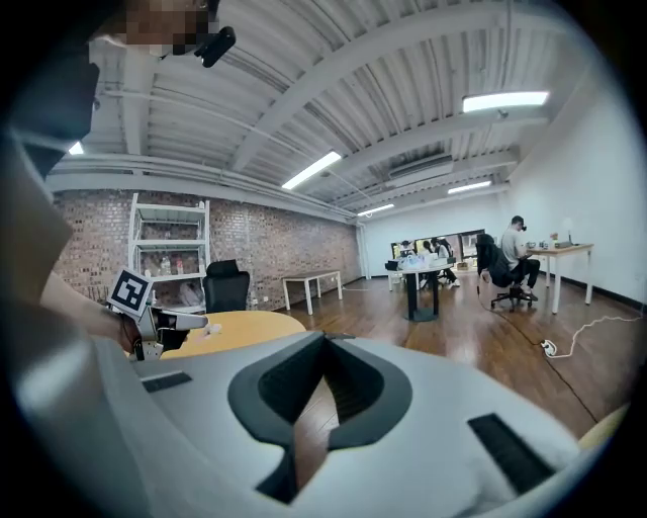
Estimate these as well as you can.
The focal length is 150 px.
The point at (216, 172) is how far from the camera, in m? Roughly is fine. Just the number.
1.9
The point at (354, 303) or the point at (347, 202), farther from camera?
point at (347, 202)
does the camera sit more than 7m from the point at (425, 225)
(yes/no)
No
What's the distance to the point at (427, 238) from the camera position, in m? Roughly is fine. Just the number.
4.5
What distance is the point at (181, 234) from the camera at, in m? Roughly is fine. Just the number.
1.8
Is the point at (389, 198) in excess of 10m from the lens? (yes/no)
No
